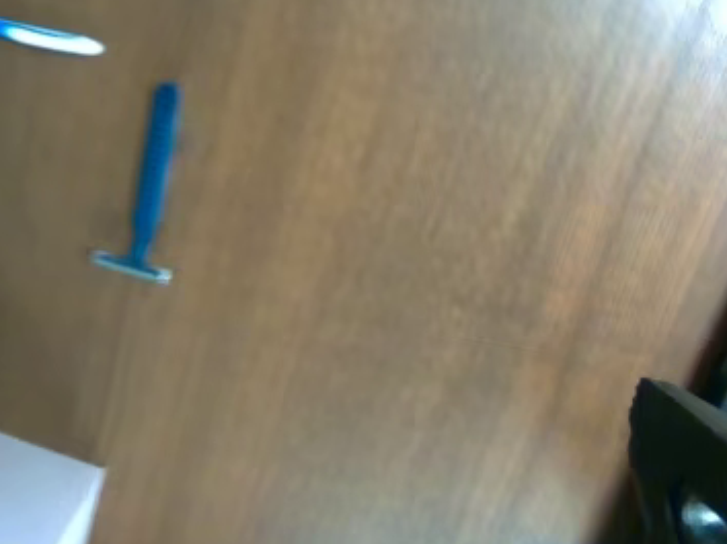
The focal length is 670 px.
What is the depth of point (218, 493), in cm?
42.7
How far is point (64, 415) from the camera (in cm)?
42.9
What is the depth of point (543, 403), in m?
0.384
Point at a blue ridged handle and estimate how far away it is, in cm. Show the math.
Pixel: (163, 128)
Opposite edges: (141, 260), (170, 83)
Size in the image = sqrt((170 - 141)^2 + (260 - 83)^2) = 179 px
Real size: about 10.5 cm
Distance = focal length * real size / size in the image = 670 * 10.5 / 179 = 39.3 cm
